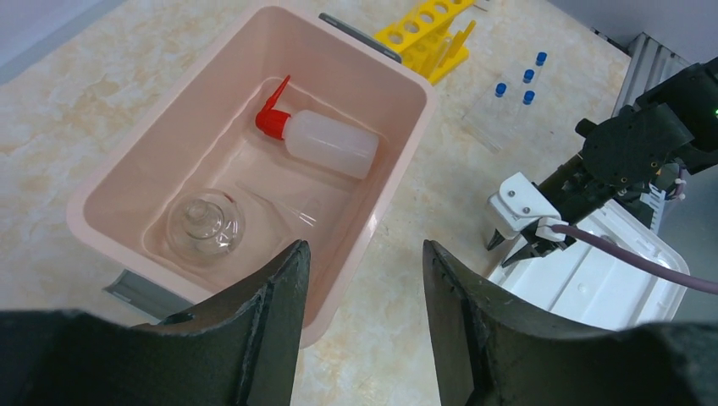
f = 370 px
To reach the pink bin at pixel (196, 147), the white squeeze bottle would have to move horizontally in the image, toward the left.
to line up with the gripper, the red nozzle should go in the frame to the right.
